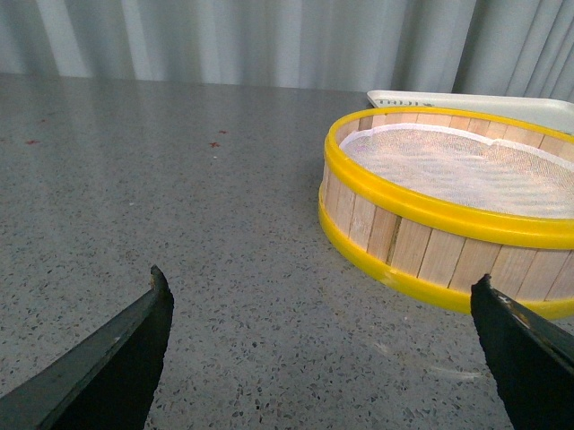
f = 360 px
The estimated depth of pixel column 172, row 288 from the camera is 22 centimeters.
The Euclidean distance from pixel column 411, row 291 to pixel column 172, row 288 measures 15 centimeters.
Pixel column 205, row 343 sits 18 centimeters from the camera.
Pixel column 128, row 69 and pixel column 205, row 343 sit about 70 centimeters from each other.
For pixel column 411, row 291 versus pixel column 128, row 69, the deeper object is pixel column 128, row 69.
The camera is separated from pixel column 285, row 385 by 17 centimeters.
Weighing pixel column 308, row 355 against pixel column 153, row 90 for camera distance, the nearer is pixel column 308, row 355.
